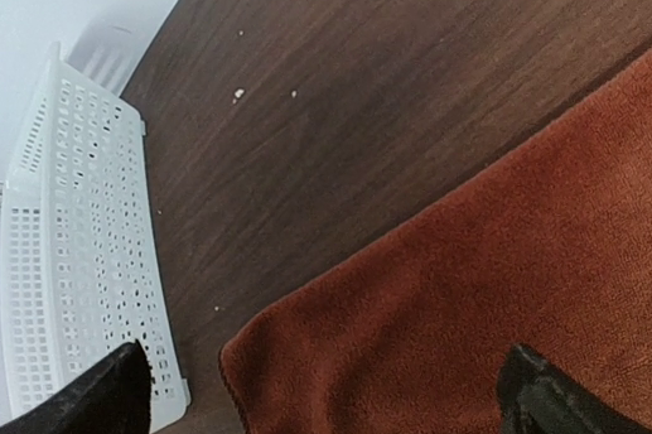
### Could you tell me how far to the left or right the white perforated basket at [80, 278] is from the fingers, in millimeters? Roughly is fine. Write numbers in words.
left one hundred fifty-two millimetres

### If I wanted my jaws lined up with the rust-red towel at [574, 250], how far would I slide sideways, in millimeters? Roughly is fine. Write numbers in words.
right eighty-five millimetres

